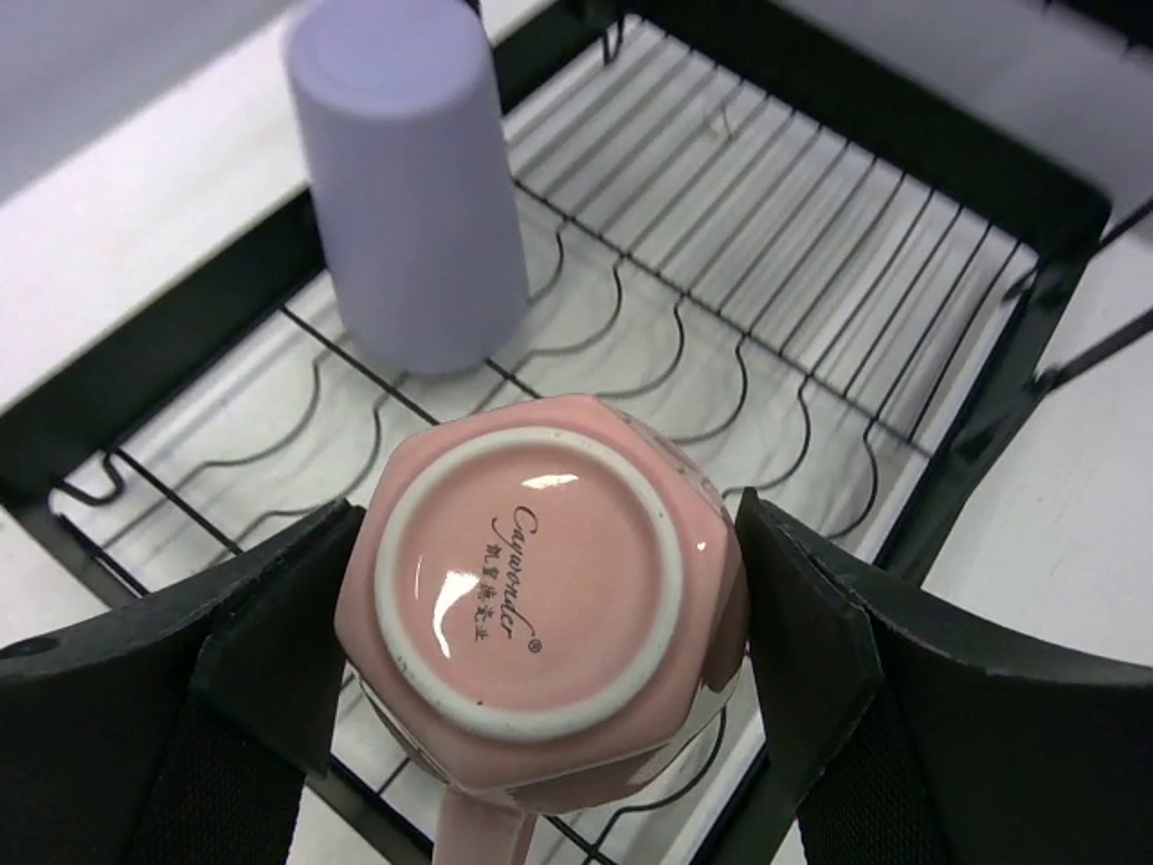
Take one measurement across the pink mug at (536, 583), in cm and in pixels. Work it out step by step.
Actual size ≈ 6.3 cm
Edges: (467, 419), (627, 796)
Size in pixels = √((627 - 467)² + (796 - 419)²) = 410 px
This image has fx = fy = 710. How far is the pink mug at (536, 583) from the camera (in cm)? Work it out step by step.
Depth = focal length · actual size / size in pixels = 710 · 6.3 / 410 = 10.9 cm
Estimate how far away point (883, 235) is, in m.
0.381
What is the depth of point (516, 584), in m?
0.101
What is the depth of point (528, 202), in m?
0.365
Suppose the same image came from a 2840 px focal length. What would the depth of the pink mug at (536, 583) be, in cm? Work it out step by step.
Depth = focal length · actual size / size in pixels = 2840 · 6.3 / 410 = 43.6 cm
